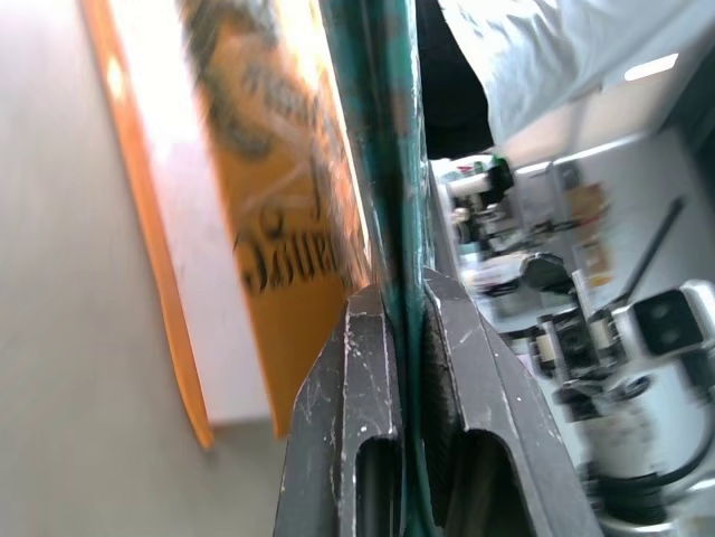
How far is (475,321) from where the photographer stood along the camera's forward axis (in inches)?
2.90

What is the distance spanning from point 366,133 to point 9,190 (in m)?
0.083

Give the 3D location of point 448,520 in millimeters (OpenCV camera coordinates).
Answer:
(14, 39, 68)

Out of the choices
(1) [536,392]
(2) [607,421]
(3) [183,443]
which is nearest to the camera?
(1) [536,392]

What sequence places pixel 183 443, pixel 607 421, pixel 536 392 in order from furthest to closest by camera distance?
pixel 607 421
pixel 183 443
pixel 536 392

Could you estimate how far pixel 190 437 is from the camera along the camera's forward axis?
0.381ft

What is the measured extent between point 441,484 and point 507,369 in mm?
22

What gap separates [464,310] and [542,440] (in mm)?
23

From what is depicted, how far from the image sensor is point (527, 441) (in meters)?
0.059

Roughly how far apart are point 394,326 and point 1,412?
7.7 centimetres

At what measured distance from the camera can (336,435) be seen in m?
0.060

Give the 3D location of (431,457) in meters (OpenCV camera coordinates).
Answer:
(0.012, 0.031, 0.072)

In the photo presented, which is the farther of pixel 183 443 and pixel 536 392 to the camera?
pixel 183 443

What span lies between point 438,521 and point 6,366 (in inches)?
3.44

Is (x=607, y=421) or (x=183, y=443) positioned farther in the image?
(x=607, y=421)

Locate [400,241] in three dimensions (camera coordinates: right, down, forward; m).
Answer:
(0.007, -0.005, 0.072)

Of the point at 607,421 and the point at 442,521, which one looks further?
the point at 607,421

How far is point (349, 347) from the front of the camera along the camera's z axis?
0.069 m

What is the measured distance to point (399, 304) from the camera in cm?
7.6

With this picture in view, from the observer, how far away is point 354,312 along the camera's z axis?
0.241ft

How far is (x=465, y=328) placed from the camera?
7.1cm

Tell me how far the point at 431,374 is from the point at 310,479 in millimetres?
24

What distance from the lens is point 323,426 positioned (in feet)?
0.200
